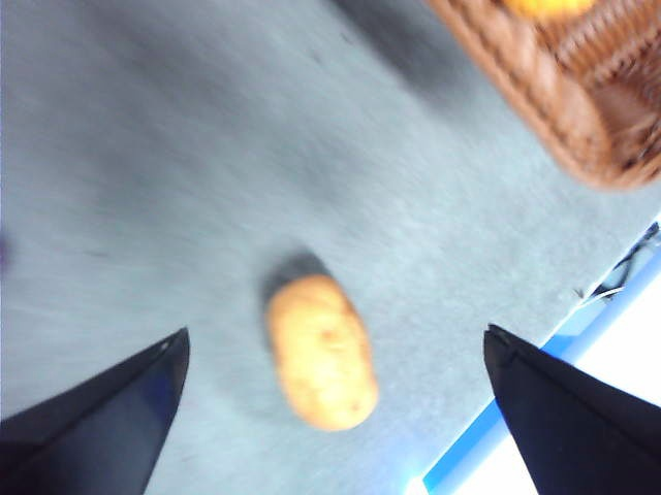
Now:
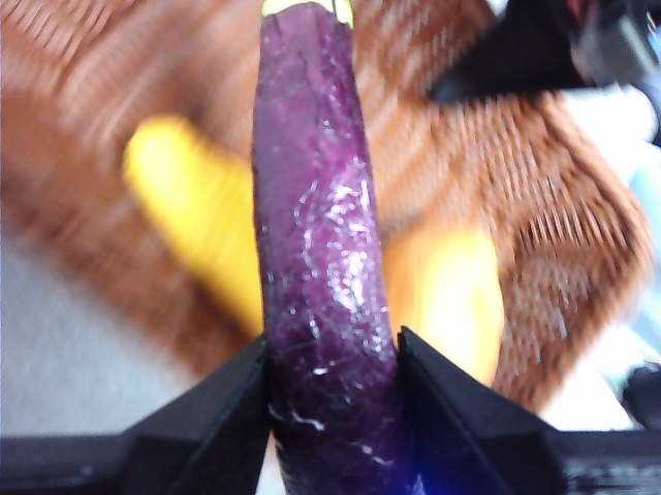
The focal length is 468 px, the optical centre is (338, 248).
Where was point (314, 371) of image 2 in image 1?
moved
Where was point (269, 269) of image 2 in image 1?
moved
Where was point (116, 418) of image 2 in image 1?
[263, 186]
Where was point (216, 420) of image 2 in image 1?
on the gripper
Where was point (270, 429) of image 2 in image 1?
on the gripper
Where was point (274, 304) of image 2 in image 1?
moved
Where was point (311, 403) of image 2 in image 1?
moved
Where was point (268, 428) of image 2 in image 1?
on the gripper
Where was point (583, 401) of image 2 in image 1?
out of view
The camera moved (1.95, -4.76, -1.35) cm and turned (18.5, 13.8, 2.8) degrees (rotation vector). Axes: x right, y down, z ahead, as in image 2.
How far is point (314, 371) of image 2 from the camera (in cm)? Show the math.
Match in image 1: it moved, so can't triangulate
Estimated depth: about 10.2 cm
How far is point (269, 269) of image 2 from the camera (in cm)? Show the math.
Match in image 1: it moved, so can't triangulate
Estimated depth: about 10.9 cm
